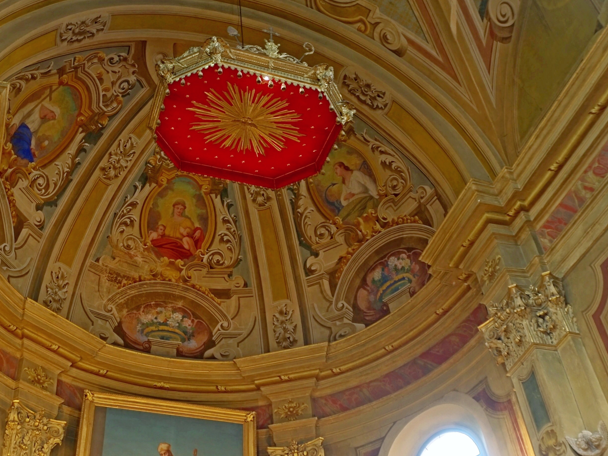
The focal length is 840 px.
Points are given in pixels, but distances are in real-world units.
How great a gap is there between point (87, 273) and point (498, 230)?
18.6 feet

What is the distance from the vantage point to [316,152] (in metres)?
9.81

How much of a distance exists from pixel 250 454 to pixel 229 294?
272cm

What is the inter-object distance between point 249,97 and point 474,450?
456 cm

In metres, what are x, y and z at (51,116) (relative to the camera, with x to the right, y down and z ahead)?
(-3.29, -1.45, 10.67)

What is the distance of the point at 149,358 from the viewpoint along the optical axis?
10994 mm

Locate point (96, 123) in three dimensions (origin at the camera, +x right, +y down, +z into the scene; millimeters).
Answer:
(-2844, -1437, 11320)

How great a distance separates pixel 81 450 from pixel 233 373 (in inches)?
98.8

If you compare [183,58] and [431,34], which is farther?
[431,34]

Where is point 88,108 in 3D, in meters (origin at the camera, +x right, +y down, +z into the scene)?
(-2.91, -1.61, 11.11)

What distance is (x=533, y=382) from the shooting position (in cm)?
784

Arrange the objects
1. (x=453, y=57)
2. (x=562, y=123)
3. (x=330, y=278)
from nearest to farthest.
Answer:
(x=562, y=123)
(x=453, y=57)
(x=330, y=278)

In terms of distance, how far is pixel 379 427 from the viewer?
10.2 m

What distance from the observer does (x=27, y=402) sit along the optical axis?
9354 millimetres

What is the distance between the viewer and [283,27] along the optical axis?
35.4 feet

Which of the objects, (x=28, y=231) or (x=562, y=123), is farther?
(x=28, y=231)

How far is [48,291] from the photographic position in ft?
35.3

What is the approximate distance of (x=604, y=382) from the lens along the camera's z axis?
7447 mm

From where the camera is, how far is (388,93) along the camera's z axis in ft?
35.0

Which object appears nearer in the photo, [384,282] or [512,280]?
[512,280]

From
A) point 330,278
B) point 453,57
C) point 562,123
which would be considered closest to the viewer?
point 562,123

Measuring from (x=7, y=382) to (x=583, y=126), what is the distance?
6711 millimetres

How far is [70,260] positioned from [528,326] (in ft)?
20.2
